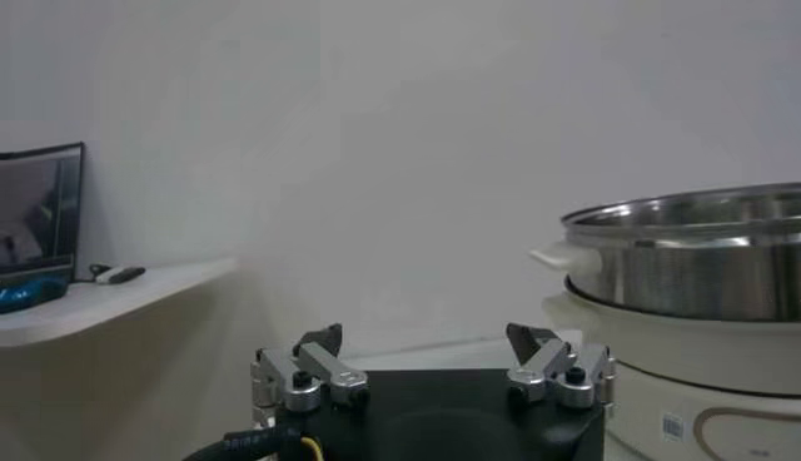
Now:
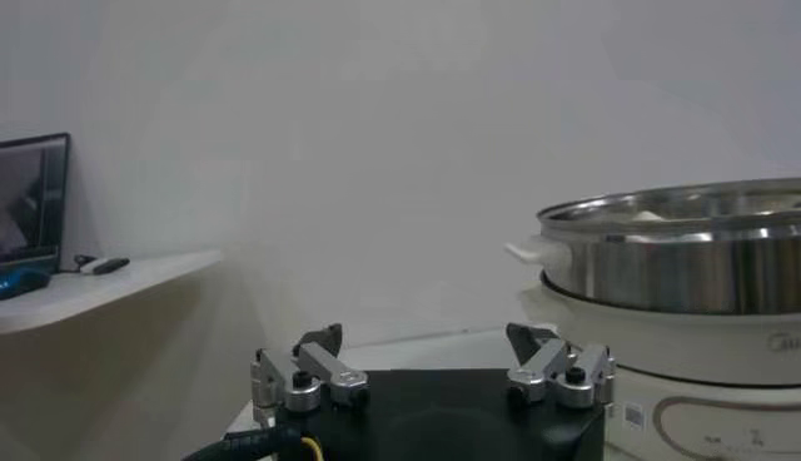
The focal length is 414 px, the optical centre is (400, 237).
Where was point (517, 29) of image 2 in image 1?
[532, 34]
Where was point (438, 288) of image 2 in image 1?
[454, 296]
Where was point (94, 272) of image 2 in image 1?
[110, 281]
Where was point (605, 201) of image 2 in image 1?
[630, 205]
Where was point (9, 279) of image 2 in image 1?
[27, 289]
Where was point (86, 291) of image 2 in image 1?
[104, 300]
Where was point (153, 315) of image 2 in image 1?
[166, 324]
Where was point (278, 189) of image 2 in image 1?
[292, 197]
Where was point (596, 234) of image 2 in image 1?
[624, 239]
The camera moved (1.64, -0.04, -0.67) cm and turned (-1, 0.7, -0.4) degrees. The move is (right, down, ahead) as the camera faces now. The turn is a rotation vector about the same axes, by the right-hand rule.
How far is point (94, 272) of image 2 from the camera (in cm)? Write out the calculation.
In image 1: (110, 281)
Lens distortion: small
With the camera's turn undone = (110, 281) rotated by (1, -0.7, 0.4) degrees = (103, 272)
Disparity in x = 103 - 94 = 9 px, too small to triangulate
Estimated depth ≈ 57.3 cm
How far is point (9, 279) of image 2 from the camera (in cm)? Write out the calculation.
In image 1: (27, 289)
Lens distortion: small
With the camera's turn undone = (27, 289) rotated by (1, -0.7, 0.4) degrees = (18, 280)
Disparity in x = 18 - 9 = 9 px, too small to triangulate
Estimated depth ≈ 47.1 cm
